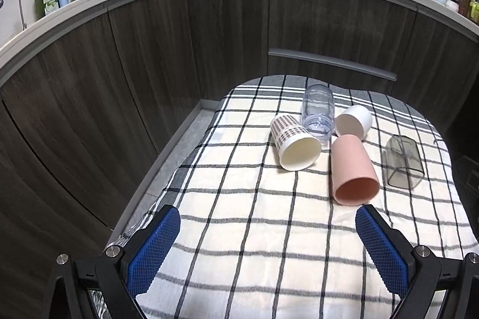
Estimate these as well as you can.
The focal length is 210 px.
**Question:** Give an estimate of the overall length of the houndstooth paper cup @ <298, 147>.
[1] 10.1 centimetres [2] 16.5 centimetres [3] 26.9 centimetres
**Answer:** 1

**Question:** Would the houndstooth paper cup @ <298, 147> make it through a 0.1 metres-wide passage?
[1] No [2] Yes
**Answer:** 2

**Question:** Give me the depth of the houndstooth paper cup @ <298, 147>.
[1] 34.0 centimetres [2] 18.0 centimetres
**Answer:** 1

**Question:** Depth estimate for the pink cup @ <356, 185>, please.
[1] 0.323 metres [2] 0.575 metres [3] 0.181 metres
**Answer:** 1

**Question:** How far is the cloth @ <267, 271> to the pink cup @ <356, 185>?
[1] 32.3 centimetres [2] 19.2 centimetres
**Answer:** 2

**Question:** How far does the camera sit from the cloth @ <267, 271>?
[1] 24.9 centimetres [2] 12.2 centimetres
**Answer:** 1

